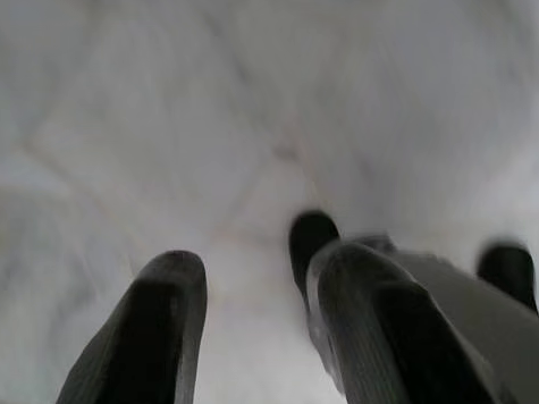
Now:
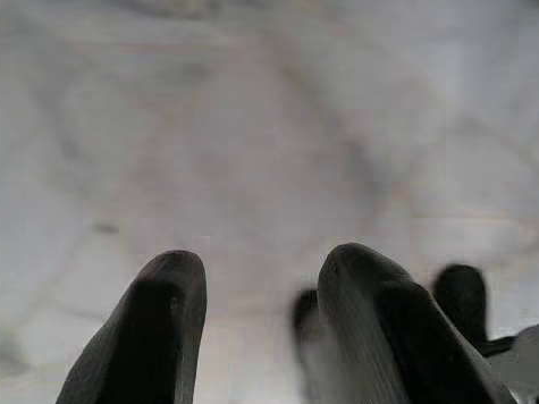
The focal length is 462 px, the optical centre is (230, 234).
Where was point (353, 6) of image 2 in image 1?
out of view
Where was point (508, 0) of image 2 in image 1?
out of view
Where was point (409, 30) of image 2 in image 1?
out of view
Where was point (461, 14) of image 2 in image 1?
out of view
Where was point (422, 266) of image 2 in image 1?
out of view
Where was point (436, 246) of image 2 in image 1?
out of view
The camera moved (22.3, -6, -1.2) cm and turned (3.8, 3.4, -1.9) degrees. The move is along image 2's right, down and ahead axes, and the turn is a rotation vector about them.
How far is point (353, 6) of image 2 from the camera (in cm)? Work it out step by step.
In image 1: out of view, so can't triangulate
Estimated depth: about 79.1 cm
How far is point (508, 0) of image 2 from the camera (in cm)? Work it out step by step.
In image 1: out of view, so can't triangulate
Estimated depth: about 78.4 cm
